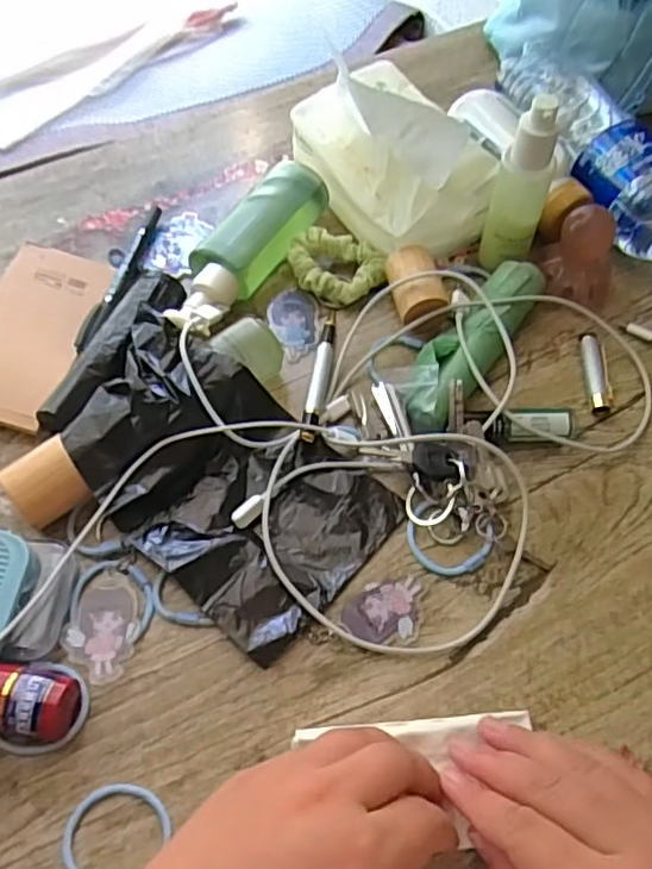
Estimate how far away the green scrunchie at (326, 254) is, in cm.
48.8
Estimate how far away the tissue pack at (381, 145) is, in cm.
49.6
